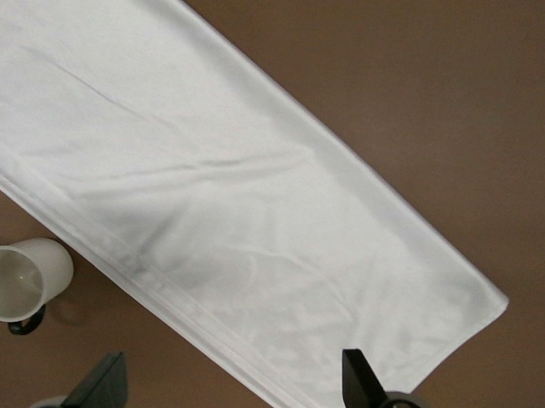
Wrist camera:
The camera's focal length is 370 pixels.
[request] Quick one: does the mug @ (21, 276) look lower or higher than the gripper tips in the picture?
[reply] Higher.
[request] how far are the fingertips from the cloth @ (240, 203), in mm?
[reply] ~312 mm.
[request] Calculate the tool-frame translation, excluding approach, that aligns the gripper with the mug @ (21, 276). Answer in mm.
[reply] Left: 304 mm / down: 50 mm.
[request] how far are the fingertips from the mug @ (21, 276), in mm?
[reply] ~443 mm.
